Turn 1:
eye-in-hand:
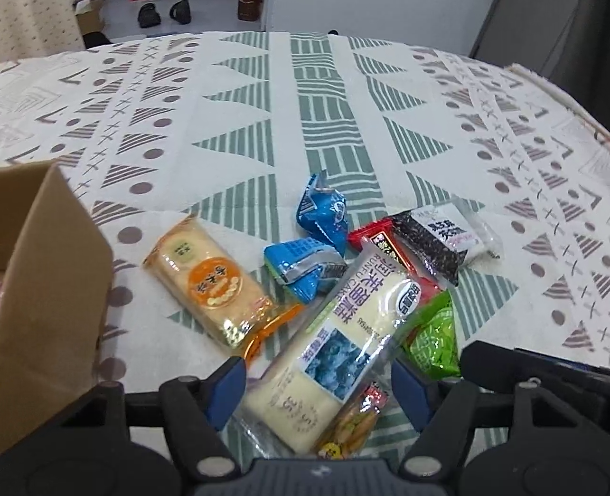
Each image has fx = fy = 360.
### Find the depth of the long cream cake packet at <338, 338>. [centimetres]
16.7

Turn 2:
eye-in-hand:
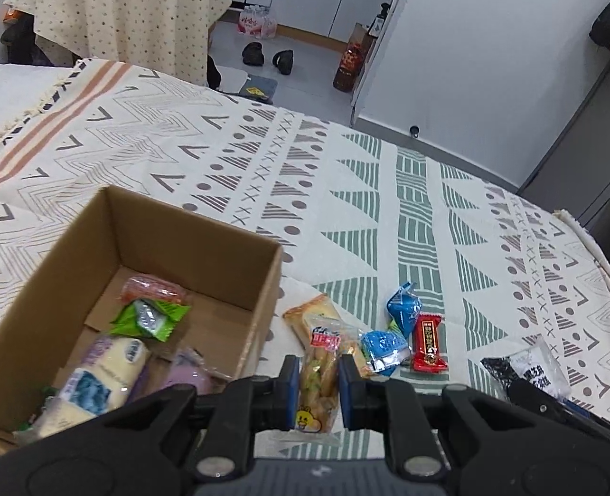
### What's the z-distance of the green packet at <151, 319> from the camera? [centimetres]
23.5

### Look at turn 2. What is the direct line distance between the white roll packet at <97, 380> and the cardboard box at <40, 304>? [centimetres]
6.7

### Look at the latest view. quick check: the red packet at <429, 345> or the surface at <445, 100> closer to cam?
red packet at <429, 345>

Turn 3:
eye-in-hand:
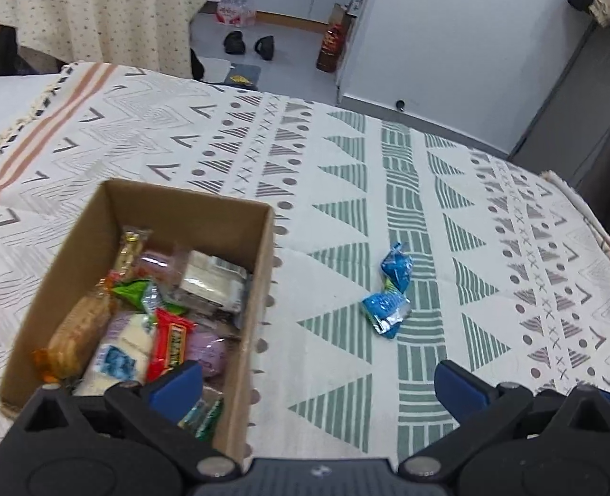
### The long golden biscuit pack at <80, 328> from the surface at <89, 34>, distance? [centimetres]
71.8

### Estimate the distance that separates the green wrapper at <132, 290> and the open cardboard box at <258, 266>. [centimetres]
12.0

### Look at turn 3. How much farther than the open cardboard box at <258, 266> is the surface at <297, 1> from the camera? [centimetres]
191.5

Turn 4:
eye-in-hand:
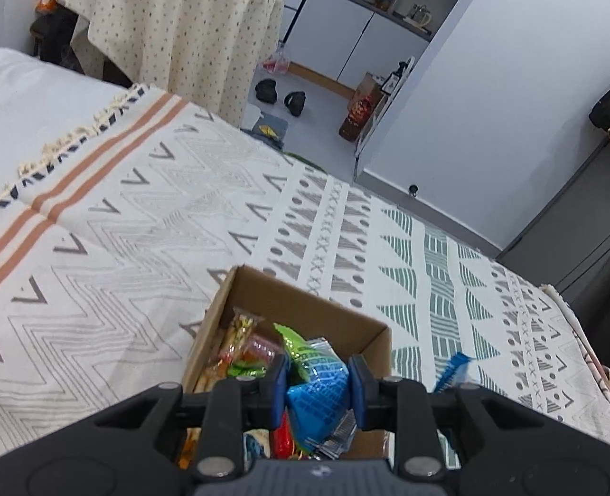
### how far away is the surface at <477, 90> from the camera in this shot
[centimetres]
129.5

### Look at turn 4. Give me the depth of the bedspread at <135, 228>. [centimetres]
41.0

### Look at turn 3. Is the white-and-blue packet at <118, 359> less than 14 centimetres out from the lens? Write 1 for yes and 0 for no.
0

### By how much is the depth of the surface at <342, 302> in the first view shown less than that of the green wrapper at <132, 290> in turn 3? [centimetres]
9.1

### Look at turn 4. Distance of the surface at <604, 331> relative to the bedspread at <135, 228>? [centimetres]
105.7

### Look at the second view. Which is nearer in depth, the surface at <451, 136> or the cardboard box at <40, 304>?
cardboard box at <40, 304>

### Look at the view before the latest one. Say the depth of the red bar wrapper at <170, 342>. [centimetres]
24.2

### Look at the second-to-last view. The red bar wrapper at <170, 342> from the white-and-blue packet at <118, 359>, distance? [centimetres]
4.3

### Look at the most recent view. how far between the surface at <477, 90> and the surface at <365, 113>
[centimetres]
70.3

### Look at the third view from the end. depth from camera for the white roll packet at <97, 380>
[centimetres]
18.9

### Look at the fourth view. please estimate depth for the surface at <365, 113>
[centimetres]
186.9

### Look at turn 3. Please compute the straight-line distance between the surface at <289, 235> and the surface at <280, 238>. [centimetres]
1.2

